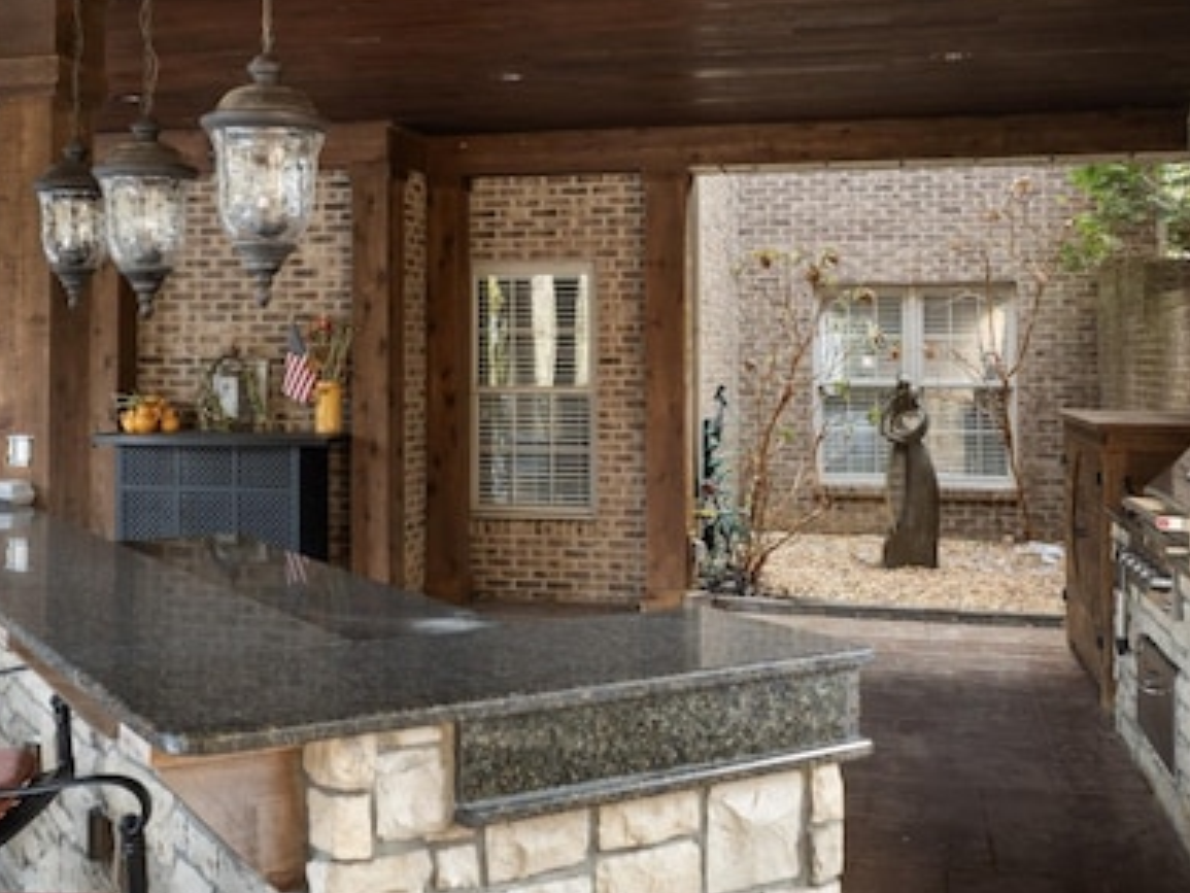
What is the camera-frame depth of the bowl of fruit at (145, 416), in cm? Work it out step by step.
Opposite edges: (116, 415), (181, 413)
Actual size across the line of sight ≈ 39.9 cm
Size in pixels = sqrt((181 - 116)^2 + (415 - 413)^2) = 65 px
Focal length ≈ 1350 px
Distance = focal length * actual size / size in pixels = 1350 * 39.9 / 65 = 828.7 cm
